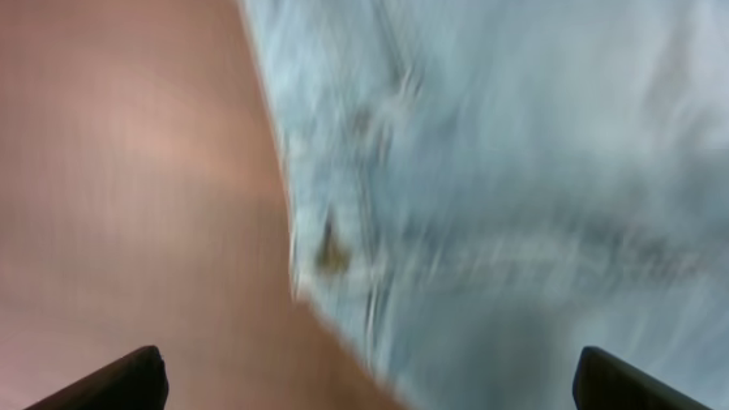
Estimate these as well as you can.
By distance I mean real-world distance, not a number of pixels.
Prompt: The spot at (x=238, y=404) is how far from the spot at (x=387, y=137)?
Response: 16.9 cm

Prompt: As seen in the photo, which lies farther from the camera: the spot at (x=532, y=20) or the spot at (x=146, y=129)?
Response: The spot at (x=532, y=20)

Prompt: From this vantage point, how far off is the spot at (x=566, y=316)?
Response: 24.7 cm

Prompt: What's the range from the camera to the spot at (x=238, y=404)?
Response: 21.9 cm

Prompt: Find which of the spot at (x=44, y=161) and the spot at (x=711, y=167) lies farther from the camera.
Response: The spot at (x=711, y=167)

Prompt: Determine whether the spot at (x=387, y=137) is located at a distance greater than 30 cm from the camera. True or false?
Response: False

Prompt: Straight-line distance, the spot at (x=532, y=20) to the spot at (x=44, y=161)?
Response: 30.2 cm

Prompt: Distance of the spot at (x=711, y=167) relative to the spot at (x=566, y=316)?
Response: 14.3 cm

